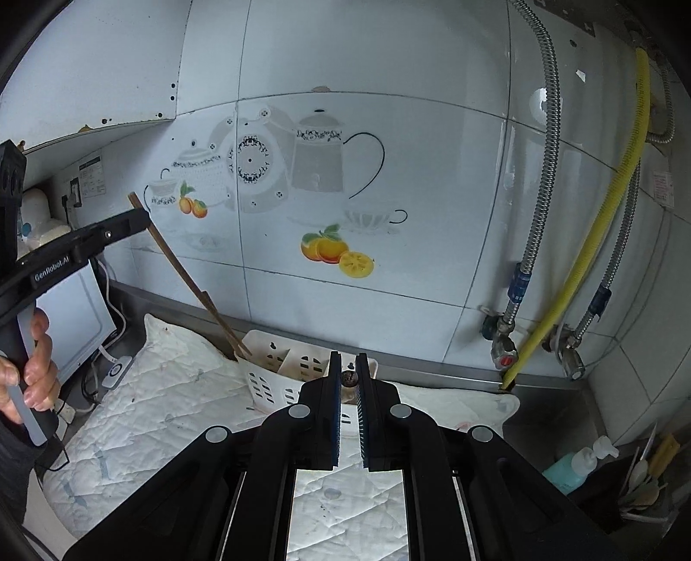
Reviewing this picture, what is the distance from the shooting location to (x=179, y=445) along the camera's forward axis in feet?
1.066

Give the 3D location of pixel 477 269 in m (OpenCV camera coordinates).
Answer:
(0.169, -0.030, 0.307)

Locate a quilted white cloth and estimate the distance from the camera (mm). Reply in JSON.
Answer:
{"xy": [163, 389], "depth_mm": 412}

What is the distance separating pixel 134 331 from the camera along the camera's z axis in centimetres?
54.6

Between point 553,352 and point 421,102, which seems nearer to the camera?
point 421,102

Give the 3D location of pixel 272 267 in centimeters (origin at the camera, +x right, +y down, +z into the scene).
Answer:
(-10.6, -3.8, 38.0)

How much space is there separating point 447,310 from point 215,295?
0.388m

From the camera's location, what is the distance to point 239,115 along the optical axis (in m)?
0.270

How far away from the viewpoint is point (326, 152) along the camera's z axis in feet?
0.918

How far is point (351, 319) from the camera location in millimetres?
394

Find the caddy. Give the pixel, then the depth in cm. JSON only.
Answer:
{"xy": [276, 379], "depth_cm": 33.2}

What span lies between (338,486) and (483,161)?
1.524ft

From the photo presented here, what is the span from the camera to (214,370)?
0.475m

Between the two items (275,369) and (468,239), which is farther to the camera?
(275,369)

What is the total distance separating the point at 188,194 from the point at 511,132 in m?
0.454

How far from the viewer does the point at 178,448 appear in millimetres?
318

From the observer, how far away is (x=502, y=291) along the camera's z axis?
31.1cm

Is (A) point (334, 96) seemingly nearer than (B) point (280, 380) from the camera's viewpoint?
Yes

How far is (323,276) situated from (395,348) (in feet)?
0.519
